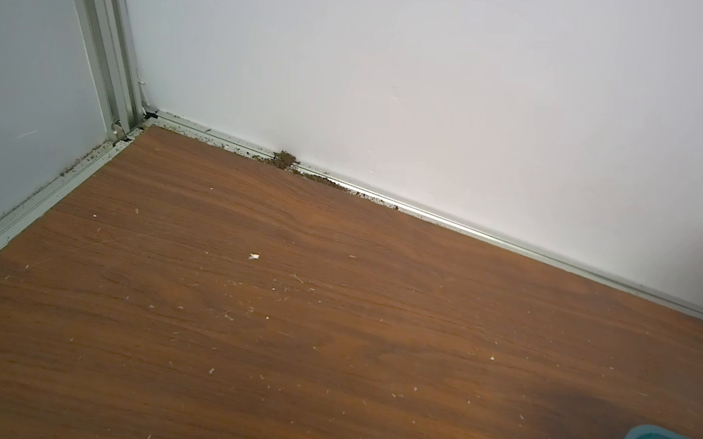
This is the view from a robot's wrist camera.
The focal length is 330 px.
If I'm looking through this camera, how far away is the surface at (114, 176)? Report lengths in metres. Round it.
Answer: 0.34 m.
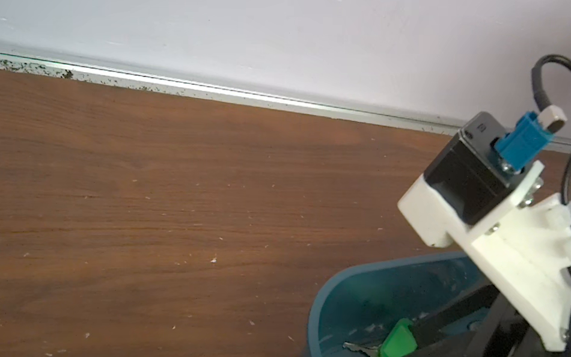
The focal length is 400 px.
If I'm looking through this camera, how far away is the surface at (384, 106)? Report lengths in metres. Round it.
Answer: 0.50 m.
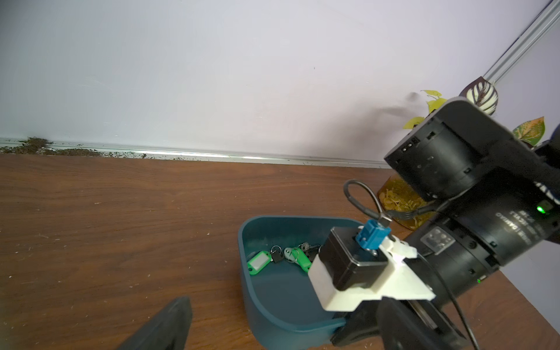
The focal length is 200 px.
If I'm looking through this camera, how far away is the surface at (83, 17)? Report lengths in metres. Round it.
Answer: 0.26 m.
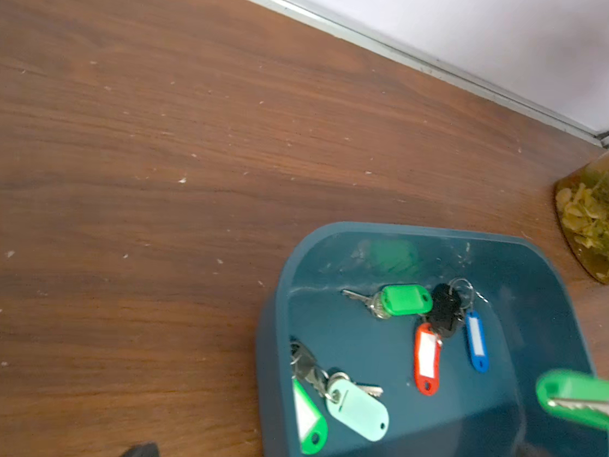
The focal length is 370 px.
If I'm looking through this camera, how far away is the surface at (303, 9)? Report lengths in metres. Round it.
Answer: 0.36 m.
